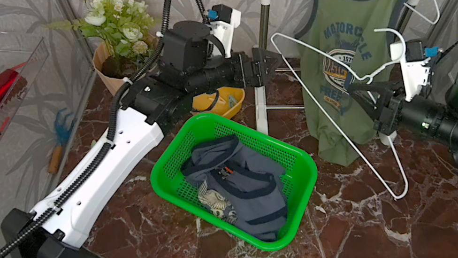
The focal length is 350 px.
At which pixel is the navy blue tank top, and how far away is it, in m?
(245, 187), 0.814 m
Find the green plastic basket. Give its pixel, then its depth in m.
(298, 168), 0.885 m
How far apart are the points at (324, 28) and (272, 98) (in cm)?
28.9
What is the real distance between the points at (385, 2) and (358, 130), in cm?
35.5
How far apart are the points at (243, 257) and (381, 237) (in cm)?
34.3
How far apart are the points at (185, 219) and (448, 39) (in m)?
0.987
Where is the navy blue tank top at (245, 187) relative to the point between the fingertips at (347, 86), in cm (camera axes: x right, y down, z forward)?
-17.9, 23.6, 20.2
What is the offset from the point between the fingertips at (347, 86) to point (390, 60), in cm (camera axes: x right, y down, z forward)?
4.2, -4.0, -7.6
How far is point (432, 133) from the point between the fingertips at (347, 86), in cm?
15.3
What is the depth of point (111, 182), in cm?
45.1
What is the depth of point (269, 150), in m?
0.930
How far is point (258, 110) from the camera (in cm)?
105.2
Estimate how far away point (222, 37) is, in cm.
61.9
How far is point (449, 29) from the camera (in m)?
1.116
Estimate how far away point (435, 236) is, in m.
0.855
